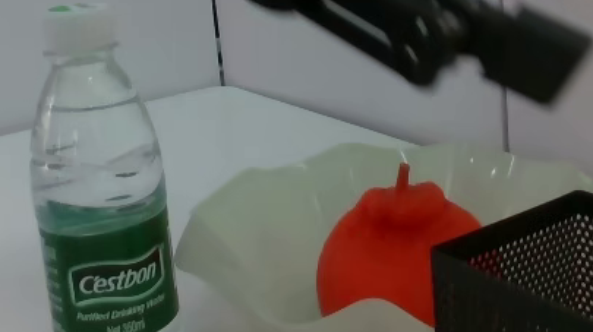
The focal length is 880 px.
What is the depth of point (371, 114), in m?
0.789
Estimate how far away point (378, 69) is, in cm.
76.7
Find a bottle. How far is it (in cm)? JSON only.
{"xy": [95, 167], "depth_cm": 38.8}
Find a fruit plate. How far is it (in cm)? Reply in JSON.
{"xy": [252, 240], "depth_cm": 48.8}
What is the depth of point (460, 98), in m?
0.690
